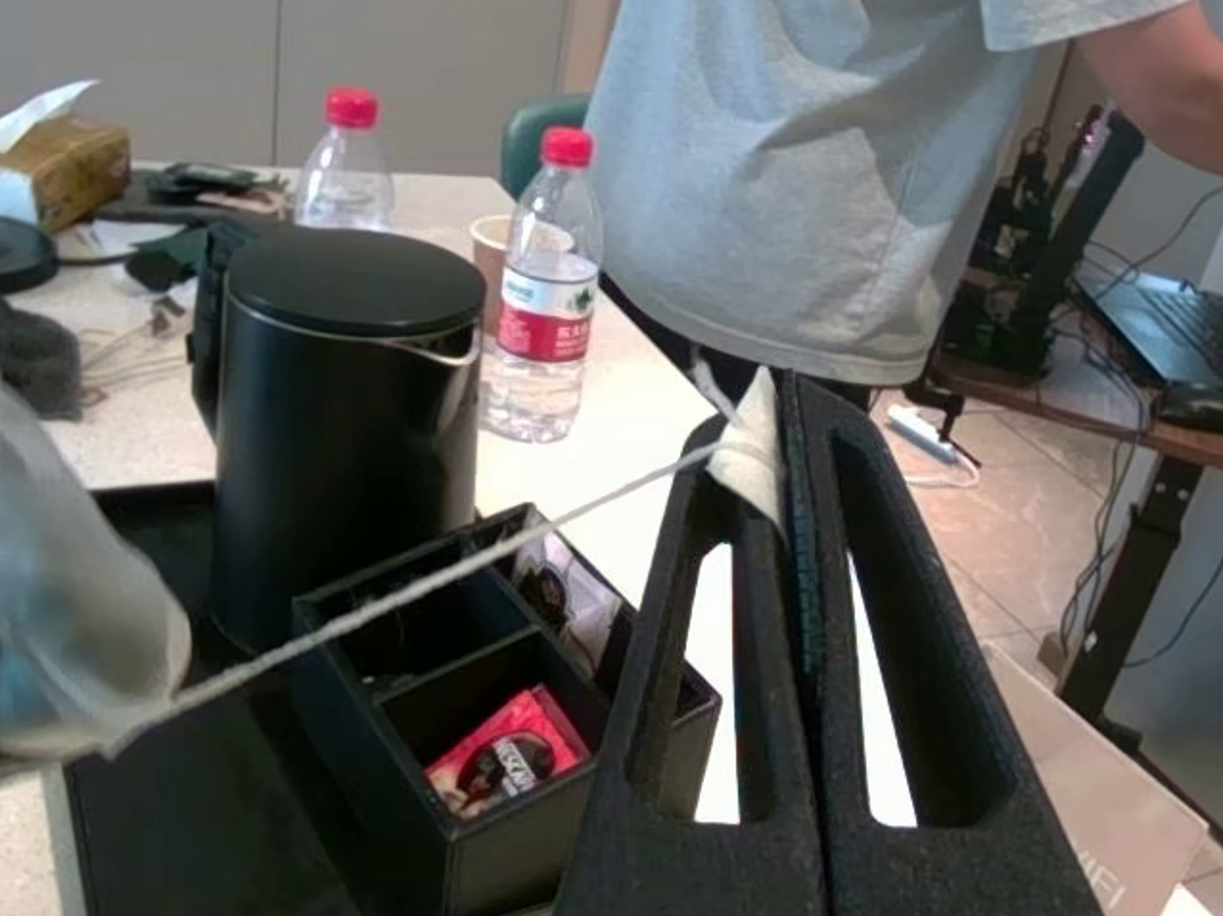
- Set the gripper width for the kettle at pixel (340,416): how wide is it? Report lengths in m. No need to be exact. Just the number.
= 0.12
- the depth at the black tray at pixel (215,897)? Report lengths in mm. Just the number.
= 483
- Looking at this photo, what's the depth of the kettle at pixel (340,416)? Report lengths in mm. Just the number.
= 551
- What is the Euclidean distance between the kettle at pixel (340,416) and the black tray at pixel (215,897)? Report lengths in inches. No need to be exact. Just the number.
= 8
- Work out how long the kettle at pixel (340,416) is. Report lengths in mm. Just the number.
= 171
